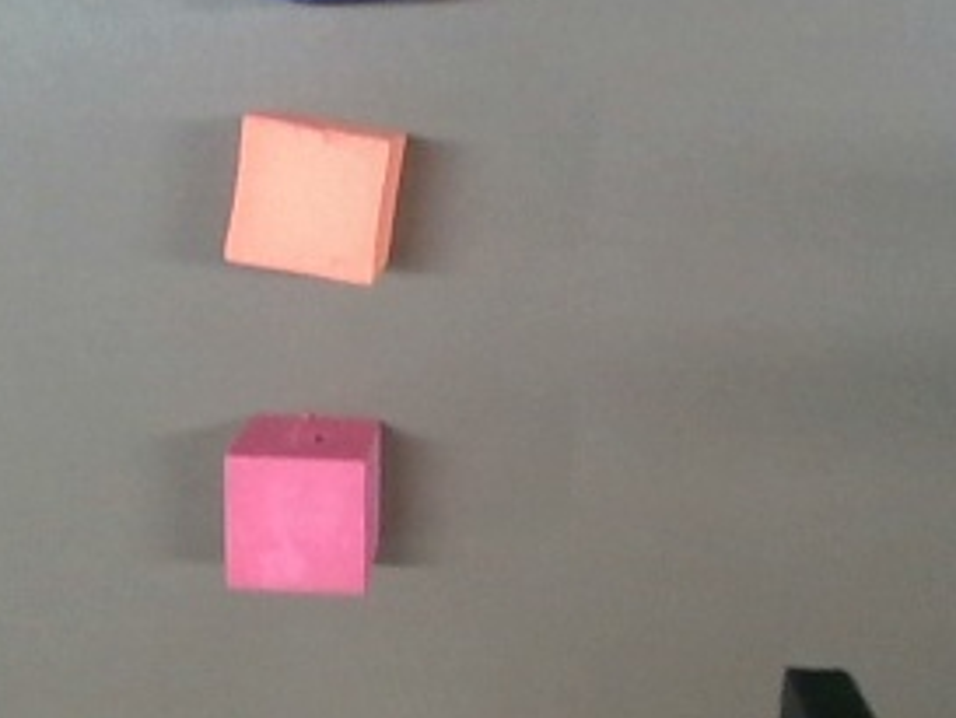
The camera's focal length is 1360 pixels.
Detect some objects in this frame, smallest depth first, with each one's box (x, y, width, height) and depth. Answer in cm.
1. orange cube: [224, 116, 182, 168]; 55.2 cm
2. pink cube: [224, 413, 158, 182]; 57.0 cm

